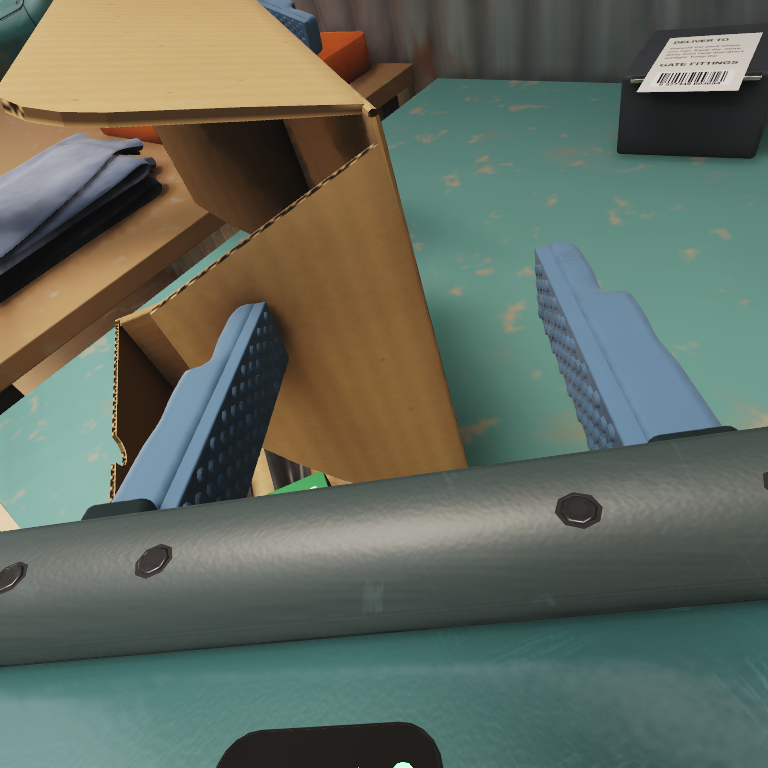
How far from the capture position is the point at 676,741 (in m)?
0.04

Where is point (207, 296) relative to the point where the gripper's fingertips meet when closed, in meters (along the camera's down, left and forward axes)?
(-0.002, 0.053, -0.002)

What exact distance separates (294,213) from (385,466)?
11.3 cm

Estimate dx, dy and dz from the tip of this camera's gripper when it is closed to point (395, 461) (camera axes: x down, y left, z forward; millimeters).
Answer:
(52, 1, 63)

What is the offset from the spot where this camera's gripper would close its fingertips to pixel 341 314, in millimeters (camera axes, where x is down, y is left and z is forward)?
(1, 17, 8)

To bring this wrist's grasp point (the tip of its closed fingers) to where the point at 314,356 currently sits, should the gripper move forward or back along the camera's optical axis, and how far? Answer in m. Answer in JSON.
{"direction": "forward", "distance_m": 0.018}

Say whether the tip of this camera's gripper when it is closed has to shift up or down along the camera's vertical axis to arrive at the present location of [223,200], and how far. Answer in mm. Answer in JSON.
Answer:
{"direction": "up", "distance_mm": 94}

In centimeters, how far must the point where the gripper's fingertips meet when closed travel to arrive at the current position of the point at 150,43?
10.6

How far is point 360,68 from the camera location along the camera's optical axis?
81.8 cm

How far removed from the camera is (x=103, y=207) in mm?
678

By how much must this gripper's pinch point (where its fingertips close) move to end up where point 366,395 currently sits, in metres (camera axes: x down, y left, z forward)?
(0.025, 0.011, 0.034)

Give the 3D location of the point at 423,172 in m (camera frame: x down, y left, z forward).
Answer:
(-0.242, -0.045, 0.622)

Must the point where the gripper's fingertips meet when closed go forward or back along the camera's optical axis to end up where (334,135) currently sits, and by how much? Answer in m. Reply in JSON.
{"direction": "forward", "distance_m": 0.023}

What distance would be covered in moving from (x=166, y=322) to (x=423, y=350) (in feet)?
0.25

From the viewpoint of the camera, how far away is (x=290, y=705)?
0.05m

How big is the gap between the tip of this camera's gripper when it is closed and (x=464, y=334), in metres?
0.28

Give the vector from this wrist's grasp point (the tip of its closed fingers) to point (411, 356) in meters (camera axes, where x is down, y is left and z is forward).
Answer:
(0.013, -0.004, 0.023)

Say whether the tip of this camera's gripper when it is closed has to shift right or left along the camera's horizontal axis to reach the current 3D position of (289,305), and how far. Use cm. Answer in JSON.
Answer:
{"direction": "left", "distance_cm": 3.2}

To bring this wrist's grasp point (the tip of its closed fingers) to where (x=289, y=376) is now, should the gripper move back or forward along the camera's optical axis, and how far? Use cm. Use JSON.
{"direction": "forward", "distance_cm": 2.3}

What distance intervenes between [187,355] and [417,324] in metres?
0.07
